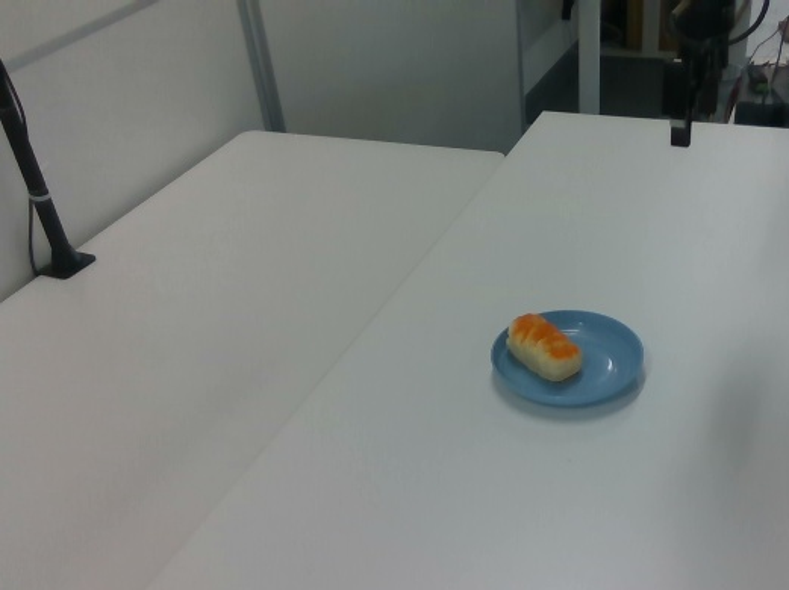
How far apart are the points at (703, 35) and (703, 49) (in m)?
0.033
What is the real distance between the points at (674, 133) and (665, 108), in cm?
4.1
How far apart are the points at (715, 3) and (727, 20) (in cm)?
2.7
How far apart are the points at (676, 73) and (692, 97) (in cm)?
4.5
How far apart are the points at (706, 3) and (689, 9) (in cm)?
1.7
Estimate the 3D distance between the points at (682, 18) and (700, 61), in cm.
5.4
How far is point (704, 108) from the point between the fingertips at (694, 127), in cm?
4.3
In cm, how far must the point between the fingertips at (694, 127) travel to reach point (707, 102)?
4.5
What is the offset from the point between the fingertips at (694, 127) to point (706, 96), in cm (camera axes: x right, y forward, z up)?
1.8, 1.6, 4.1
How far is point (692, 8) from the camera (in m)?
0.947
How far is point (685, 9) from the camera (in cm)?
95.1
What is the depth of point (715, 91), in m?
1.072
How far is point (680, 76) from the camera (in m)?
0.962
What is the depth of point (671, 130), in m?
1.018
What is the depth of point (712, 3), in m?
0.943
